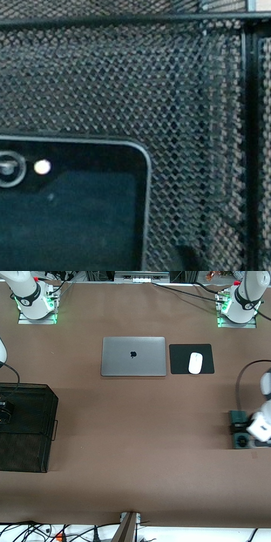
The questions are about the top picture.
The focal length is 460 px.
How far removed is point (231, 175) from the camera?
7.65 inches

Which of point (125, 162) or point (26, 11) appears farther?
point (26, 11)

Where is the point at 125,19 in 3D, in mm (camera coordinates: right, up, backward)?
(-3, 37, -141)

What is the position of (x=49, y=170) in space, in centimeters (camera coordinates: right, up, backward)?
(-3.0, -1.2, -15.6)

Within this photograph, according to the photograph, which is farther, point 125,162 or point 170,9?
point 170,9

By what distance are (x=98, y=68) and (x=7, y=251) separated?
5.30 inches

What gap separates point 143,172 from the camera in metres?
0.161

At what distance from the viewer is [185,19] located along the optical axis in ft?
0.473

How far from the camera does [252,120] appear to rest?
17.0cm

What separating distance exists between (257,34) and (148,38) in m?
0.041

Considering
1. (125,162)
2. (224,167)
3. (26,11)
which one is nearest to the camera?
(125,162)

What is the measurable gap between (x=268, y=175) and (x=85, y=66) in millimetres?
133

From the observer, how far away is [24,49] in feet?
0.520

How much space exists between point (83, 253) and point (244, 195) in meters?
0.065

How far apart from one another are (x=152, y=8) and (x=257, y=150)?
5.66 inches

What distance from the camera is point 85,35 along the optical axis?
6.27 inches

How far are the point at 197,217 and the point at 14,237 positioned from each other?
121 mm

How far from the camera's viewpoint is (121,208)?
0.162m

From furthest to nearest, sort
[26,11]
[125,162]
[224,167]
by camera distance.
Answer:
[26,11] → [224,167] → [125,162]

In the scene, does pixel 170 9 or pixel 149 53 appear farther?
pixel 170 9

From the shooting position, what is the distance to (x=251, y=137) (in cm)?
17.3

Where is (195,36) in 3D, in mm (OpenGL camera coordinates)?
(24, 40, -187)

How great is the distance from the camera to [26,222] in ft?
0.519
